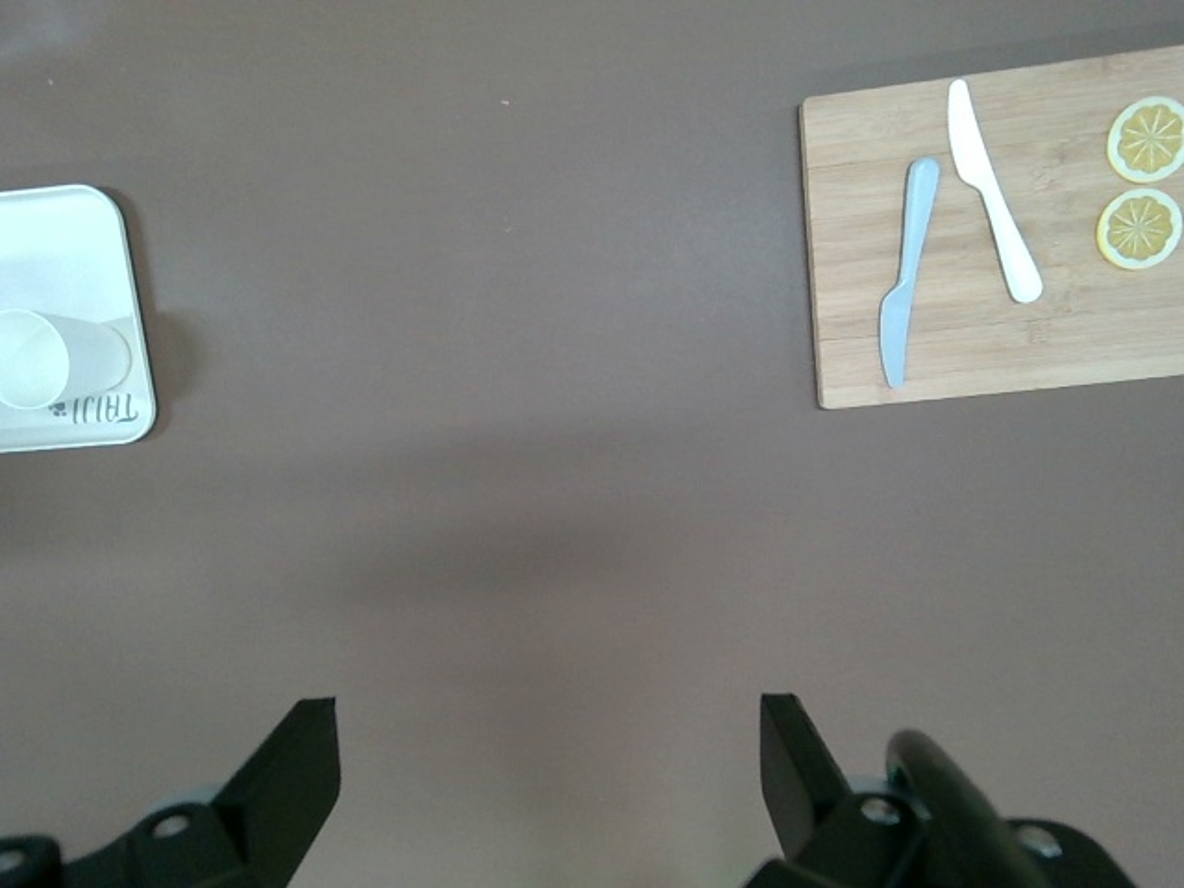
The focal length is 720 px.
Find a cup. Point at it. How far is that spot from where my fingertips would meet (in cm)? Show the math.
Where the fingertips would meet: pixel (549, 707), depth ≈ 16.4 cm
Cup: pixel (56, 359), depth ≈ 55.3 cm
Forward = object depth − fingertip depth = 55.3 − 16.4 = 38.9 cm
Right of the fingertips ≈ -41.1 cm
Down from the fingertips ≈ -12.8 cm
Straight-line distance = √(forward² + right² + down²) = √(38.9² + (-41.1)² + (-12.8)²) = 58.0 cm
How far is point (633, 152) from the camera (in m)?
0.566
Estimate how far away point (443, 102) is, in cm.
57.1
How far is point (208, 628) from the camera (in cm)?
66.1
